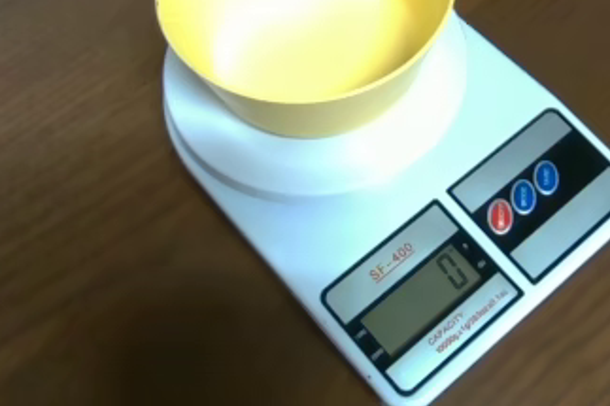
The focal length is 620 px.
[request] Can you estimate how wide the grey display located at (444, 280) actually is, in centimeters? Return JSON.
[reply] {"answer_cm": 1.9}
[request] The grey display located at (444, 280) is how far from the camera, in centimeters? Return JSON.
[reply] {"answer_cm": 25.9}
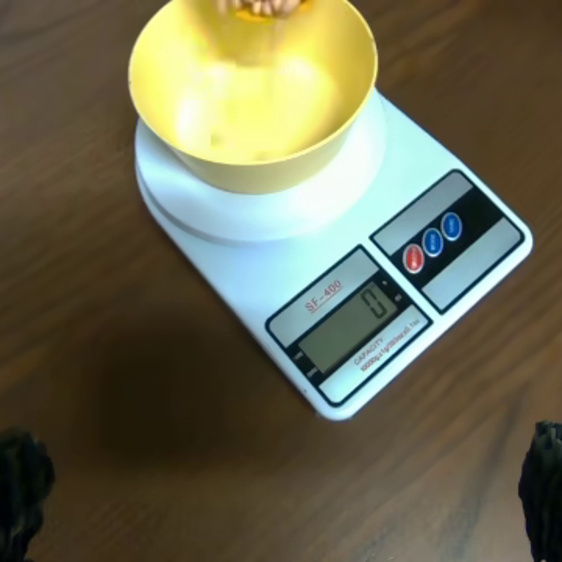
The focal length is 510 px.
[request] The pale-yellow bowl is how far from the camera, in centimeters? Return JSON.
[reply] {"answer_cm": 28.8}
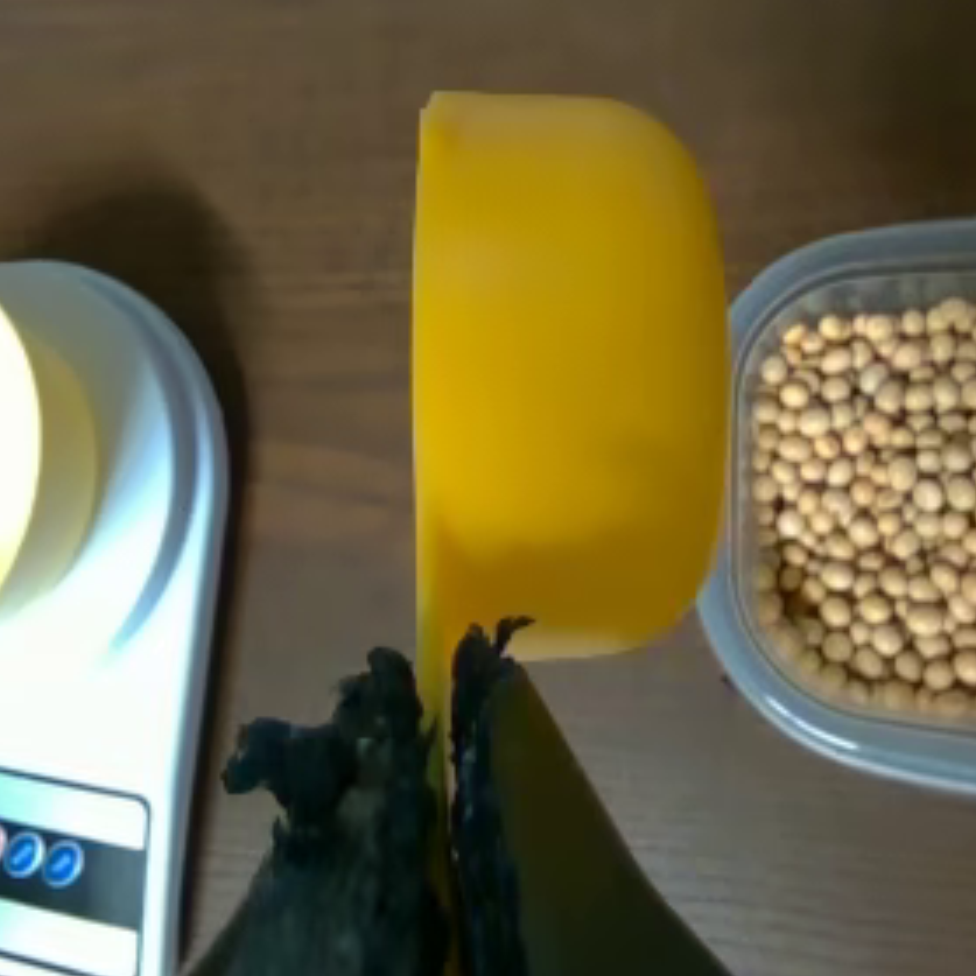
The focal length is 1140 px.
[request] The yellow scoop located at (568, 365) is how far from the camera, in centimeters? Return JSON.
[reply] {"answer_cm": 10.5}
